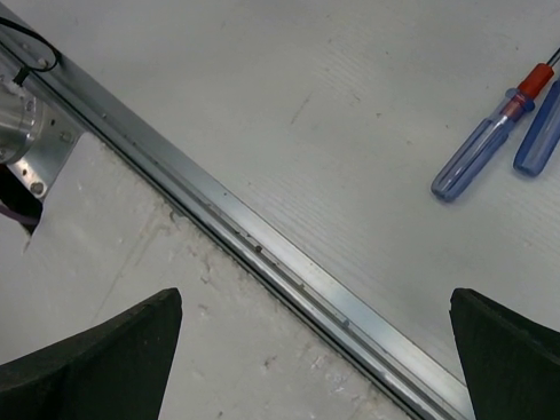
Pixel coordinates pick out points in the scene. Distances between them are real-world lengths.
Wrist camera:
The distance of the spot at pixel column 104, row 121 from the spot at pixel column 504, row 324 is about 42.8 cm.
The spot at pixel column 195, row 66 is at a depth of 40.7 cm.
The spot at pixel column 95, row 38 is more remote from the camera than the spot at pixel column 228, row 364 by 12.6 cm.
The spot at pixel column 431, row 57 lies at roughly 31.0 cm from the camera.
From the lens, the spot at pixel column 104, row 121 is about 45.1 cm away.
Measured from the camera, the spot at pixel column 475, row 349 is 11.9 cm away.
